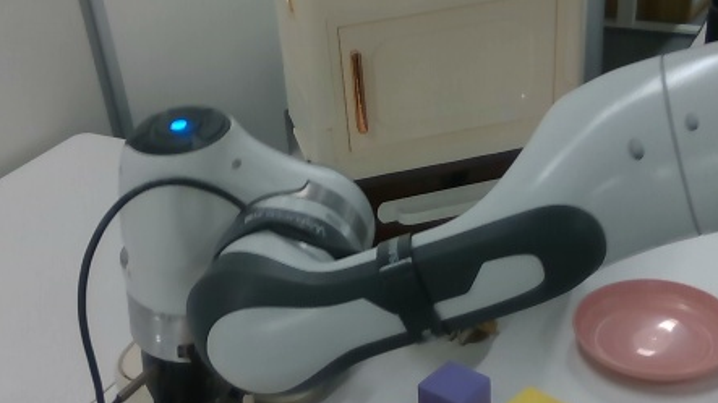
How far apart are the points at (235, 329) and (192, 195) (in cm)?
10.9
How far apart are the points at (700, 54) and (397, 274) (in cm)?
21.3
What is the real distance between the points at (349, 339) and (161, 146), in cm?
18.1
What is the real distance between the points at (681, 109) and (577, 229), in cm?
8.7
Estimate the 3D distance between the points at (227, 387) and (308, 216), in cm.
20.6
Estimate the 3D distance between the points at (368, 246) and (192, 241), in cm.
12.0
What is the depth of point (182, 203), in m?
0.645
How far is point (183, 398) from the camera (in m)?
0.762
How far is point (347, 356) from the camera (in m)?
0.596
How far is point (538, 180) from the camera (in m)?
0.554
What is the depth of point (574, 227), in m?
0.543
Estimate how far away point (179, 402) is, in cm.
76.5
